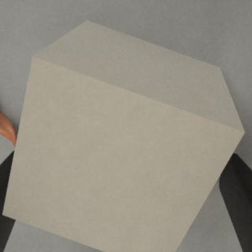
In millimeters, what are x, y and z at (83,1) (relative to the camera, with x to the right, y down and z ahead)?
(-14, -42, 111)

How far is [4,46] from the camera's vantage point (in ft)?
0.399

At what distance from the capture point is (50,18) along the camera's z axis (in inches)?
4.52

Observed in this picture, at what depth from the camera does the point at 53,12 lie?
114 millimetres

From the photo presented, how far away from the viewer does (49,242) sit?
16.4 cm

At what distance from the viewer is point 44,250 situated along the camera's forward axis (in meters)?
0.167

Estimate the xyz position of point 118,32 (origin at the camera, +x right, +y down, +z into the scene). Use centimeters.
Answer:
(-0.3, -3.1, 11.2)

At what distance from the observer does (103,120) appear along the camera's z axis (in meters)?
0.075

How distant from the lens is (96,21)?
0.371ft

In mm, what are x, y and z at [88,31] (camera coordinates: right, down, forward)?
(-11, -29, 101)

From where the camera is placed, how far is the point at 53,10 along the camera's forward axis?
0.372 feet

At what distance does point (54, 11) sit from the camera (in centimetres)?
11.4
